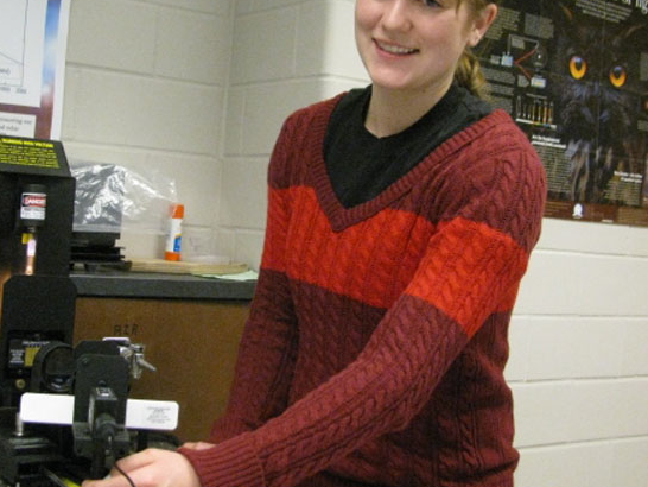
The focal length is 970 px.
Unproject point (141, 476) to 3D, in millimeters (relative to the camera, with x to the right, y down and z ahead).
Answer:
(-180, 230, 957)

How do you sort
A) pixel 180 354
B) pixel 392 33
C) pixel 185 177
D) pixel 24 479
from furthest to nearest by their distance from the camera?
1. pixel 185 177
2. pixel 180 354
3. pixel 392 33
4. pixel 24 479

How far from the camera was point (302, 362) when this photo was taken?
4.45 feet

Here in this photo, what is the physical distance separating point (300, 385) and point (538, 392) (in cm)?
126

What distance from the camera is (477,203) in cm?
115

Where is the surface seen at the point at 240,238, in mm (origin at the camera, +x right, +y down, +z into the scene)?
(-194, -12, 2249)

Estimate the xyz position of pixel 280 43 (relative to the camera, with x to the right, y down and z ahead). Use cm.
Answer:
(-10, -45, 218)

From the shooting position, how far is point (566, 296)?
99.3 inches

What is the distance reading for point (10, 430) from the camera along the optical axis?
43.6 inches

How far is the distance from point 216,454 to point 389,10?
0.59 meters

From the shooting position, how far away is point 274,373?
4.57 feet

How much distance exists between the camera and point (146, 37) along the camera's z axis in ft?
7.20

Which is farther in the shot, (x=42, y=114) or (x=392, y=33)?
(x=42, y=114)

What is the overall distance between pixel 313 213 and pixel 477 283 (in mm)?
308

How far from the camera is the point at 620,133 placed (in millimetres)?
2627

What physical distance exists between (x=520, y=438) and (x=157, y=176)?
43.3 inches

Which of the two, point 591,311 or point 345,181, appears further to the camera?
point 591,311

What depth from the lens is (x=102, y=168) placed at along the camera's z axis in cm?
194

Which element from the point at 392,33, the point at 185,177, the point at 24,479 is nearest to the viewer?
the point at 24,479

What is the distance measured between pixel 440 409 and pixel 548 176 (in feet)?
4.27

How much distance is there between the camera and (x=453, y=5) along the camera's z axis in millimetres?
1216

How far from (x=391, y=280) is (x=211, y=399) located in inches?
31.6

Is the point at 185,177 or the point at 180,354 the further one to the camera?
the point at 185,177
